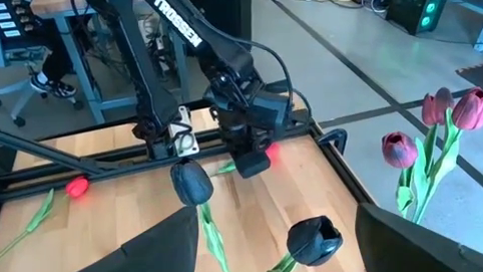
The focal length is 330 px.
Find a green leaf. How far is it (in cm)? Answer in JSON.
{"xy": [212, 233], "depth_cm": 32.7}
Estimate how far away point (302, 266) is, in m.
0.567
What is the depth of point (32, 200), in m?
0.702
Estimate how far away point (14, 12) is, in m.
1.689
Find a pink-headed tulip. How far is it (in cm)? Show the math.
Location: (399, 148)
Edges: (390, 133), (407, 167)
Span in pixels = sqrt((407 - 390)^2 + (167 - 133)^2) = 38 px
Physical span ≈ 3.9 cm
Depth = focal length * physical span / span in pixels = 330 * 3.9 / 38 = 33.9 cm
